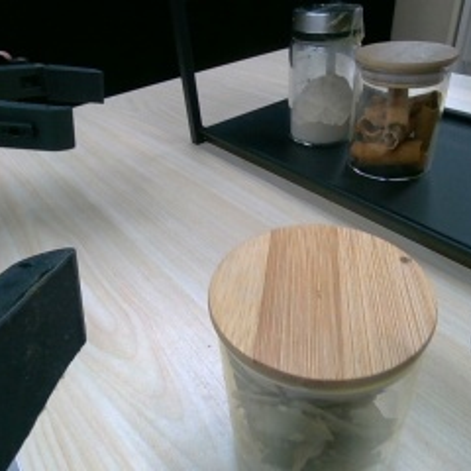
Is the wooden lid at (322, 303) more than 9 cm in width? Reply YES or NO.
NO.
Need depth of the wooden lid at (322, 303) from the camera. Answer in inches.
That's 5.2 in.
